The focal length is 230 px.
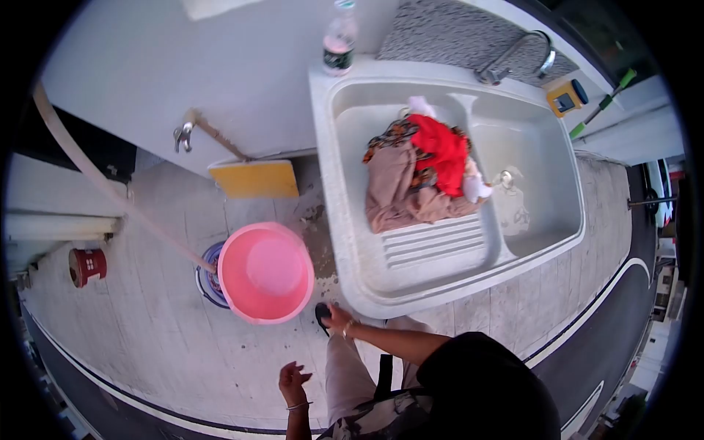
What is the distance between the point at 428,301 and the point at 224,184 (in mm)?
1013

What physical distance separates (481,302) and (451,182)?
128.0 cm

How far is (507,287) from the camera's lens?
1286 millimetres

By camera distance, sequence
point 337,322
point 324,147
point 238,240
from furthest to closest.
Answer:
point 238,240, point 337,322, point 324,147

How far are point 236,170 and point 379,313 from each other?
84.9cm

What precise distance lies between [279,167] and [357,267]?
0.69 metres

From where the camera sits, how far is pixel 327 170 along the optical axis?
37.6cm

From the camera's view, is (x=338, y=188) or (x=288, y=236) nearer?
(x=338, y=188)

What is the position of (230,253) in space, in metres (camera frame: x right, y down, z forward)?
(-0.417, 0.079, 0.693)

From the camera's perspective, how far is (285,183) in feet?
3.29

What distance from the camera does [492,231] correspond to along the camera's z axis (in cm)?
45.0

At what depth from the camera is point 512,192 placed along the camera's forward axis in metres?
0.63

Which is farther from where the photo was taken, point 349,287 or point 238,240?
point 238,240

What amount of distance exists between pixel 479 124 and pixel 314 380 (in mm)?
1576

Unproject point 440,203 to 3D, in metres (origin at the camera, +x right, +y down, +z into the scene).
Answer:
(0.155, -0.047, 0.368)

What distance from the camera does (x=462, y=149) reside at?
345 millimetres

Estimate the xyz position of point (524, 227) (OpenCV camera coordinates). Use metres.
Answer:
(0.667, -0.012, 0.680)

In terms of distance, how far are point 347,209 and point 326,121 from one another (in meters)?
0.17

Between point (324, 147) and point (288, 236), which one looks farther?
point (288, 236)

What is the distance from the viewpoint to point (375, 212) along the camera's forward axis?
431 millimetres

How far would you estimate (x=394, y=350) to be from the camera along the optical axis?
435 millimetres

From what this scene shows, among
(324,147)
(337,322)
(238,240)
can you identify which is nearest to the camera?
(324,147)

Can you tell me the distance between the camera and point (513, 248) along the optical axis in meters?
0.68
